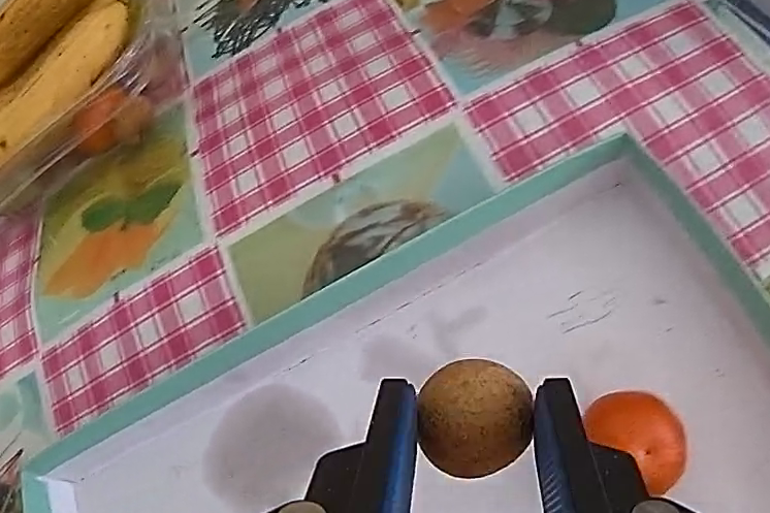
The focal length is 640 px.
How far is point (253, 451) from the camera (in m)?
0.221
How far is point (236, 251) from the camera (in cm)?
25.9
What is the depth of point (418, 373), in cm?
22.3
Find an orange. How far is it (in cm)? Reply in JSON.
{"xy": [634, 422], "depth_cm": 17.2}
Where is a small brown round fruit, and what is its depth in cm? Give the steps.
Position in the image: (473, 404)
Endpoints: (475, 359), (475, 477)
Size in pixels = 477 − 359 = 118 px
Real size ≈ 2.4 cm
Depth = focal length × real size / size in pixels = 640 × 2.4 / 118 = 13.0 cm
